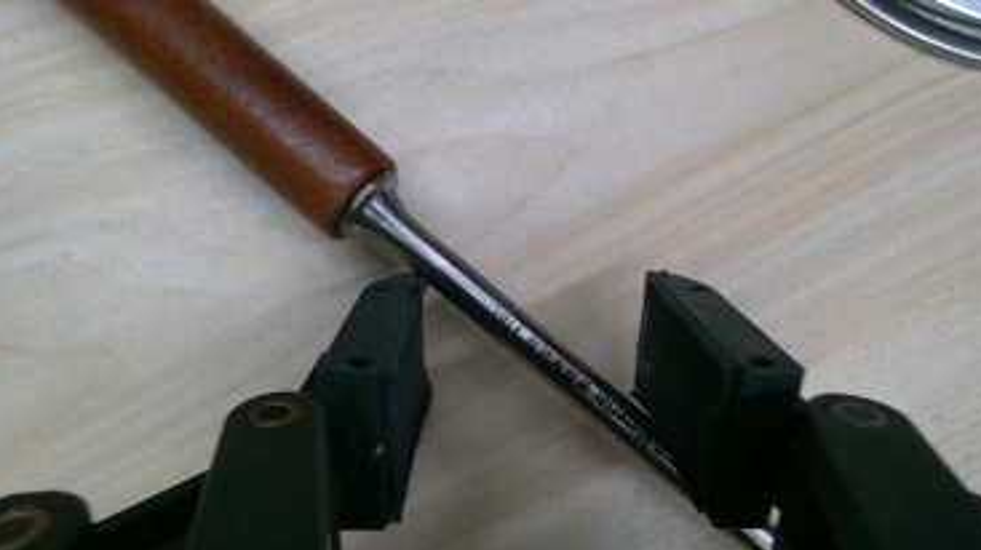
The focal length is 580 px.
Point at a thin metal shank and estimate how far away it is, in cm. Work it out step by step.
Position in the image: (375, 214)
Edges: (358, 199), (670, 479)
Size in the image = √((670 - 358)² + (479 - 199)²) = 419 px
Physical size ≈ 6.6 cm
Distance = focal length × physical size / size in the image = 580 × 6.6 / 419 = 9.1 cm
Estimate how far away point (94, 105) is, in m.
0.109
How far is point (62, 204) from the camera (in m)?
0.107
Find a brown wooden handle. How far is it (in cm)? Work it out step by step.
Position in the image: (236, 89)
Edges: (199, 119), (261, 49)
Size in the image = √((261 - 199)² + (119 - 49)²) = 94 px
Physical size ≈ 1.7 cm
Distance = focal length × physical size / size in the image = 580 × 1.7 / 94 = 10.5 cm
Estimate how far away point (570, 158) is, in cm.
11.6
